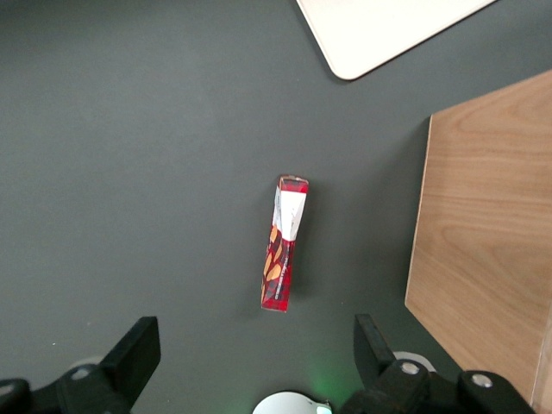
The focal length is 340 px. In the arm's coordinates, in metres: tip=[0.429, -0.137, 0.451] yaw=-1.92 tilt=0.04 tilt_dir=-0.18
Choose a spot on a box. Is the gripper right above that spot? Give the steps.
Box: at (484, 250)
Where the gripper would land: (272, 209)
Offset right in the image ~ 0.260 m
Offset up in the image ~ -0.025 m
Image right, in the arm's axes = (cos(yaw), sin(yaw)) = (cos(-1.92), sin(-1.92)) = (-0.342, -0.940)
Image up, in the arm's axes = (-sin(yaw), cos(yaw)) = (0.940, -0.342)
Move = offset right * image right + offset up * image up = 0.260 * (-0.342, -0.940) + (-0.025) * (0.940, -0.342) = (-0.112, -0.236) m
Goal = tip + move = (0.429, -0.137) + (-0.112, -0.236) = (0.317, -0.373) m
Length of the move = sqrt((-0.112)**2 + (-0.236)**2) = 0.261 m
Lined up (within 0.02 m)? 0.261 >= 0.02, so no
